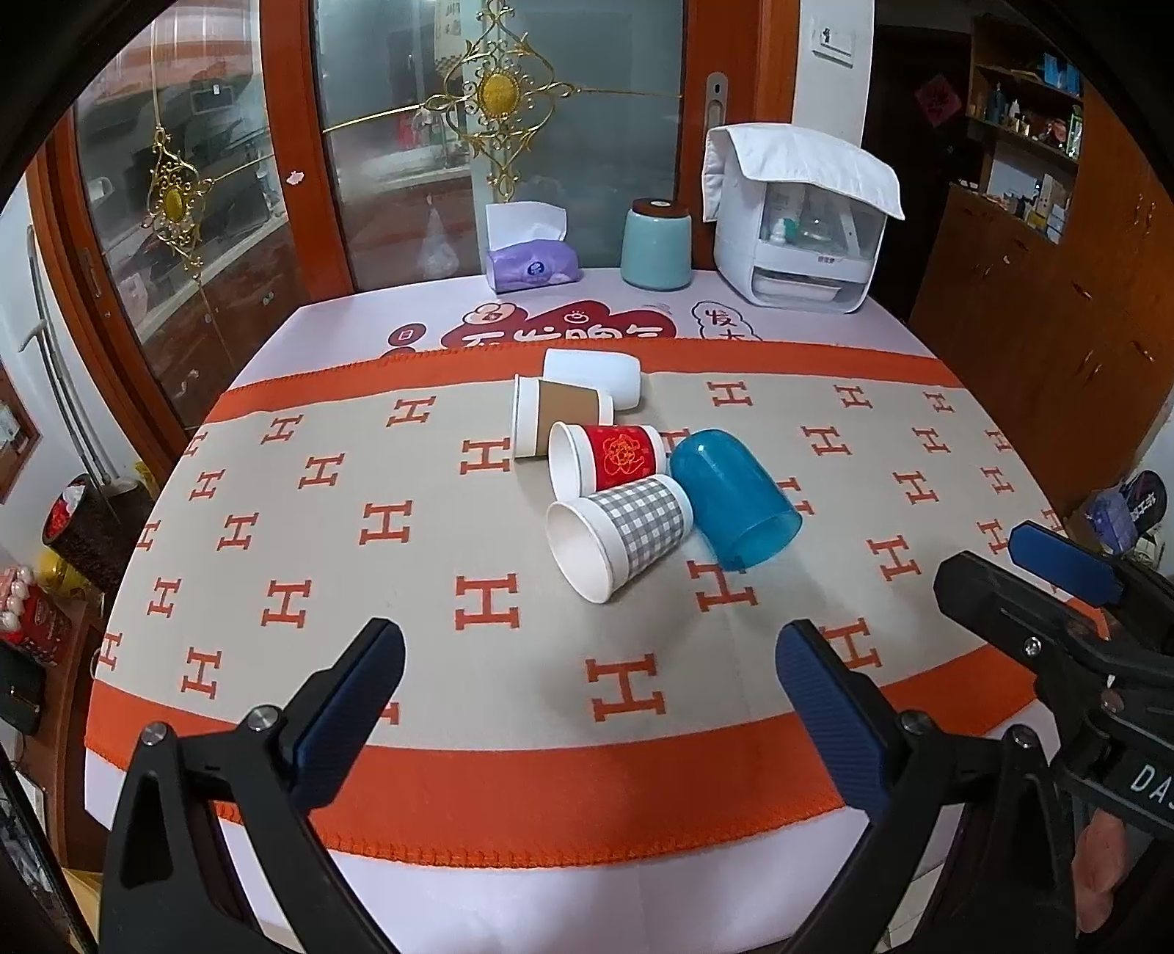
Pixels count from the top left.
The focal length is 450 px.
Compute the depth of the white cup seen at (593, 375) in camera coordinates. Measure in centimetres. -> 41 centimetres
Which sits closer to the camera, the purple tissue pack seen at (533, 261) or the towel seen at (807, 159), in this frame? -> the towel
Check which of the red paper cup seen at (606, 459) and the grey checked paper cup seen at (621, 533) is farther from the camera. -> the red paper cup
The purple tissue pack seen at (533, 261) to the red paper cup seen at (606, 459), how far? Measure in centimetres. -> 46 centimetres
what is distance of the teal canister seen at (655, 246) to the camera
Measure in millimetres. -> 596 millimetres
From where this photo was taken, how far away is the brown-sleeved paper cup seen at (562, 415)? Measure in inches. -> 14 inches
